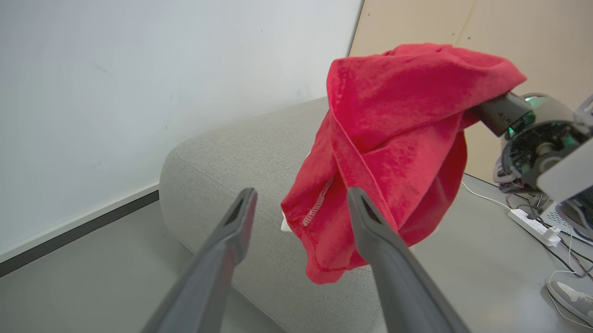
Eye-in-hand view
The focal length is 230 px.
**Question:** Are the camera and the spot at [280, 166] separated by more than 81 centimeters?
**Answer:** no

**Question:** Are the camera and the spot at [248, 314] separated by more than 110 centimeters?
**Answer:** no

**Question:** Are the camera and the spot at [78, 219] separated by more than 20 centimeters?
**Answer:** yes

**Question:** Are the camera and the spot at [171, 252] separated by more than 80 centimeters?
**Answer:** no

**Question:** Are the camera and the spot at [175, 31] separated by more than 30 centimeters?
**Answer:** yes

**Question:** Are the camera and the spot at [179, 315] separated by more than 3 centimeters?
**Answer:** yes

